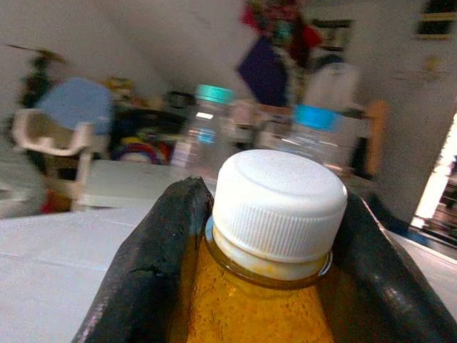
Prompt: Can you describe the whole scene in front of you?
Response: I'm holding an amber-coloured container with a white cap between dark gripper fingers, close to the camera. Behind it is a pale surface with clear bottles that have green and blue caps. The background is a blurry, cluttered room with pale walls and colourful items hanging up.

Prompt: How wide does the hand have to open to take the white cap at (280, 202)?
Response: approximately 2.8 cm

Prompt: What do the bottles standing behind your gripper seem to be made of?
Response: They seem to be made of clear plastic.

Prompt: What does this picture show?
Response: It shows a capped container held in my gripper, with a pale surface, bottles and a cluttered room behind it.

